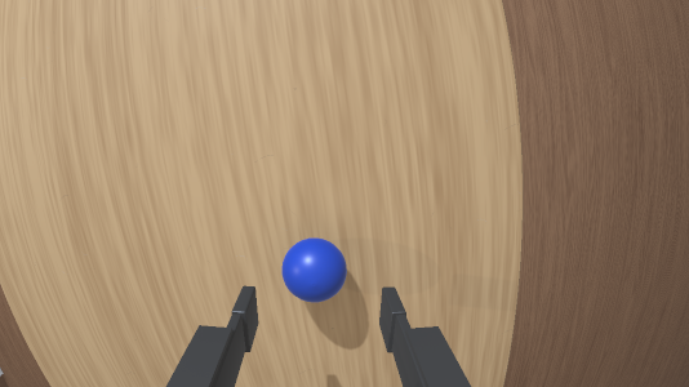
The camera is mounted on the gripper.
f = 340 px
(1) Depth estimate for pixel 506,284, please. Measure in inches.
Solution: Somewhere near 10.2 in.
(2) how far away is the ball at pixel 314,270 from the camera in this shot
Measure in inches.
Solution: That's 7.8 in.
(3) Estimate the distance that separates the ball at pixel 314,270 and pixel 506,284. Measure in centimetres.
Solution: I get 16.9 cm.
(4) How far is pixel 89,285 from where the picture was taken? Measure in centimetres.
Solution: Approximately 23.3 cm.
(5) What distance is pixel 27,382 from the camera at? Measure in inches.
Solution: The depth is 36.6 in.
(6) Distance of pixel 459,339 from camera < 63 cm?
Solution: yes
